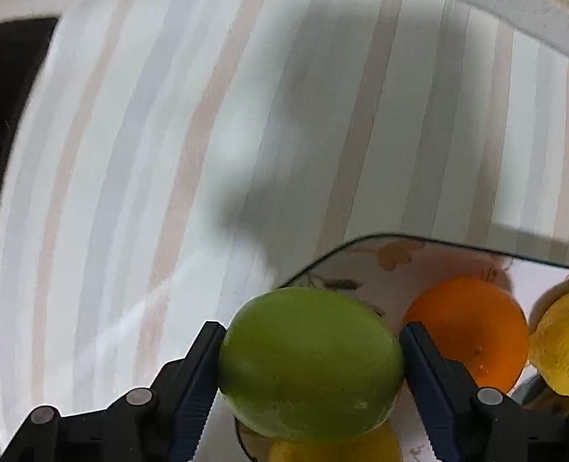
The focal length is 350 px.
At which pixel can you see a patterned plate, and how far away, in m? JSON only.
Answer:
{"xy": [430, 256], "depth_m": 0.151}

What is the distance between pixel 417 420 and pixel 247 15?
9.98 inches

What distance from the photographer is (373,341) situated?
0.323 feet

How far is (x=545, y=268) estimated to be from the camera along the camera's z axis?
14.5cm

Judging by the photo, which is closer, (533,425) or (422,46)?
(533,425)

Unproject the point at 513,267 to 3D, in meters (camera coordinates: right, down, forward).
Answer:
(0.113, 0.018, 0.148)

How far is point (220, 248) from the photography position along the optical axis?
18.0cm

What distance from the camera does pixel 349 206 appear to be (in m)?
0.18

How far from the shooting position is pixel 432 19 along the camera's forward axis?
17.6cm

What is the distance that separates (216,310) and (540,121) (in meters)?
0.23

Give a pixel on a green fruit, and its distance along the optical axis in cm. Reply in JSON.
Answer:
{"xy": [309, 364], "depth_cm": 9.3}

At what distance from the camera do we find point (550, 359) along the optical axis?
0.13 metres

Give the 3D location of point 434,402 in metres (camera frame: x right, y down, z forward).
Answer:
(0.037, 0.044, 0.075)

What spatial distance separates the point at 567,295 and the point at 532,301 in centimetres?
2.3

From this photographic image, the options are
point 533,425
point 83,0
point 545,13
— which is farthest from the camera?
point 83,0

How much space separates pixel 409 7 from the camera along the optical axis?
176 millimetres

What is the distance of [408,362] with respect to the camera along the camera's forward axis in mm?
100

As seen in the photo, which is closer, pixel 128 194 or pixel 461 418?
pixel 461 418

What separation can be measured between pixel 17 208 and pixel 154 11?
0.516 ft
